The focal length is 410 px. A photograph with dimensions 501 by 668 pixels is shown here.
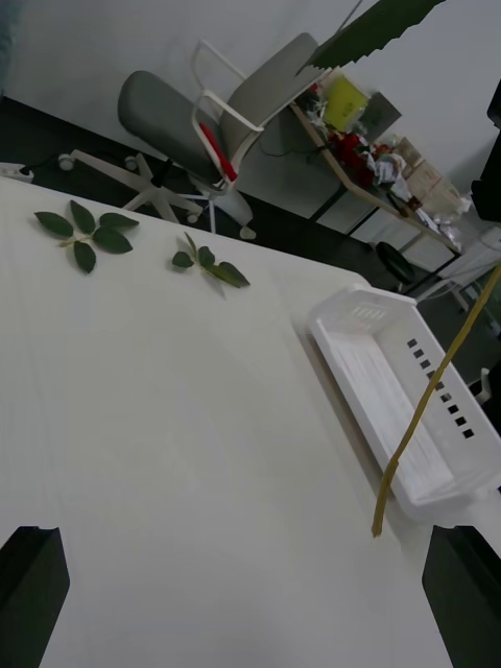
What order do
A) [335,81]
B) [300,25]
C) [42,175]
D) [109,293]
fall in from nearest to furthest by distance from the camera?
1. [109,293]
2. [42,175]
3. [300,25]
4. [335,81]

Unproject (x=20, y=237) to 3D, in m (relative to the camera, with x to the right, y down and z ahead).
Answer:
(-0.251, -0.107, 0.448)

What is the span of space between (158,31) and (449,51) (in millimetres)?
1699

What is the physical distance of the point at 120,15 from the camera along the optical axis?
1.632m

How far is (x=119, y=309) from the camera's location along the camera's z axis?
0.482 meters

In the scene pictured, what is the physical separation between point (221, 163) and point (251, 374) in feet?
3.749

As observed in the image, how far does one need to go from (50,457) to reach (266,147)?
2470 mm

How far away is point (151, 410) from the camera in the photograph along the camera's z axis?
430mm

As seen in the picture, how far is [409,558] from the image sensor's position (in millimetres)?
559

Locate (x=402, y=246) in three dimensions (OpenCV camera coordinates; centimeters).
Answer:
(149.6, -85.1, 396.4)

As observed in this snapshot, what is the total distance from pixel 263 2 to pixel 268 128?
637mm

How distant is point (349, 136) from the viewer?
1993mm

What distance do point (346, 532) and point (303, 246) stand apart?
2587 millimetres

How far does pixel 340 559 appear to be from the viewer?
0.479 meters

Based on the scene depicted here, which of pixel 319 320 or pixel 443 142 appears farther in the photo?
pixel 443 142

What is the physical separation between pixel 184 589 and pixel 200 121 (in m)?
1.802

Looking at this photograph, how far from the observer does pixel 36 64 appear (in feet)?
5.471

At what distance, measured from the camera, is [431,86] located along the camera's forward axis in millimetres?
2498

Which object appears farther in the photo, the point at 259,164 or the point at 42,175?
the point at 259,164

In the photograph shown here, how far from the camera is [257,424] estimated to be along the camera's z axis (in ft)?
1.707

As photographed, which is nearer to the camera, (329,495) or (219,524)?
(219,524)

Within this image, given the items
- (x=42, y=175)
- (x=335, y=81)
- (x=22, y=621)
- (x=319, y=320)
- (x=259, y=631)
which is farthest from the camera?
(x=335, y=81)

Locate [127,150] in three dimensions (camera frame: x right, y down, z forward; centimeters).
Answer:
(-62.8, -95.9, 212.4)
